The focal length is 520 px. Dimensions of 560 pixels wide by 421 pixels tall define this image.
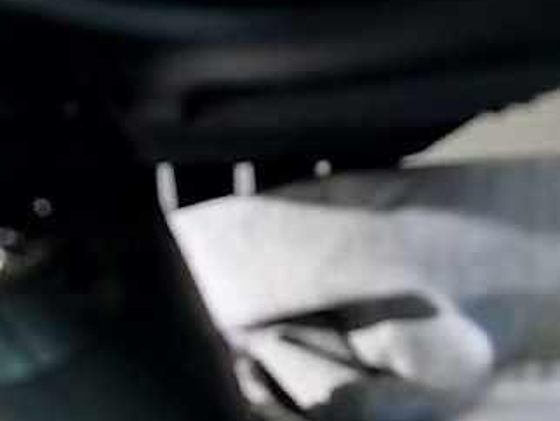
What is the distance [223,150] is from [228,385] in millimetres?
33

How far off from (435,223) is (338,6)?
0.160ft

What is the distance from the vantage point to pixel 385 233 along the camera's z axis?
9.3 cm

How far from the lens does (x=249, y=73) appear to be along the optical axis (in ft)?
0.190

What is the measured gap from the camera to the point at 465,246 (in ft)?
0.286

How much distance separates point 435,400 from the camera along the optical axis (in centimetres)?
8.1

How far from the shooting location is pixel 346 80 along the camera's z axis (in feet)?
0.198

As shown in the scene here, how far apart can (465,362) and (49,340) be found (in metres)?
0.062

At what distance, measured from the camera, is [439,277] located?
0.086 meters

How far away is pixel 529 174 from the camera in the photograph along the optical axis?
9.1 cm

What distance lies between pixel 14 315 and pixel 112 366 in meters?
0.011

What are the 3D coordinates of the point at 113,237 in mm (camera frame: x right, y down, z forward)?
(-18, 3, 55)

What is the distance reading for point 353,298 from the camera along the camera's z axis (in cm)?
9.2

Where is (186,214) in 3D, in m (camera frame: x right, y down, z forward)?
(-0.020, 0.001, 0.115)

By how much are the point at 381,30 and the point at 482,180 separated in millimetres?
48

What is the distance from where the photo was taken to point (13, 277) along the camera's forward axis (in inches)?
1.99

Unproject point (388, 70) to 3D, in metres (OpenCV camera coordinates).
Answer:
(0.012, -0.015, 0.059)
